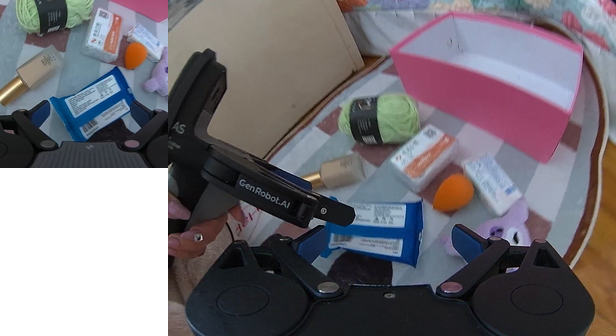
(1) Camera distance of the blue wipes pack near x=93, y=102?
a: 207 millimeters
b: 372 millimeters
Solution: a
(2) Say how far the blue wipes pack near x=93, y=102 is from the point at x=54, y=55.
a: 30 millimeters
b: 51 millimeters
c: 86 millimeters
Solution: c
(3) Estimate the distance from the camera to the point at x=60, y=110.
a: 119 millimeters
b: 188 millimeters
c: 298 millimeters
Solution: b
(4) From this vantage point, how far off is the point at x=52, y=16?
a: 373 millimeters
b: 174 millimeters
Solution: b
(5) Please verify whether the lens is less than 400 millimeters from the point at x=137, y=88.
a: No
b: Yes
Solution: b
(6) Compare the depth of the point at x=37, y=110 and the point at x=54, y=55; which is closer to the camera?
a: the point at x=54, y=55
b: the point at x=37, y=110
Solution: b
(7) Is the gap between the camera and the point at x=0, y=48 smaller than 100 millimeters?
a: Yes
b: No
Solution: b
(8) How far away from the viewer does the point at x=71, y=55 sit?
a: 1067 millimeters
b: 497 millimeters
c: 231 millimeters
Solution: c
